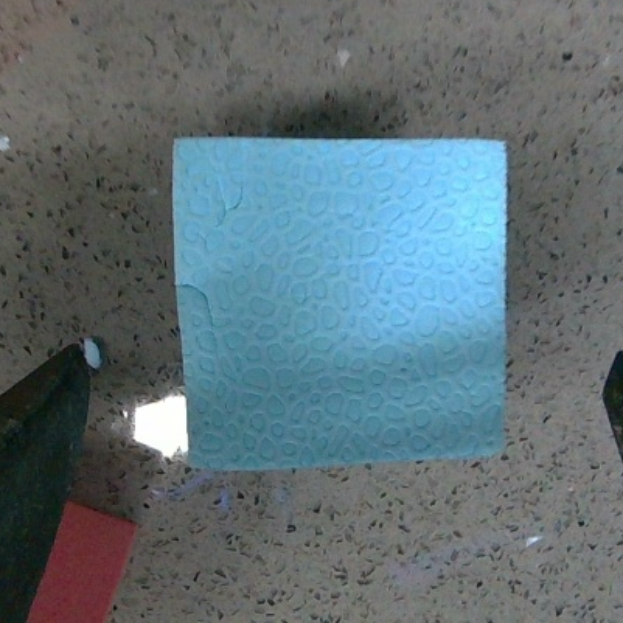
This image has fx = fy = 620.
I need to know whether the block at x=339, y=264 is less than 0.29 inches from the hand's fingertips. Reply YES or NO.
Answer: NO
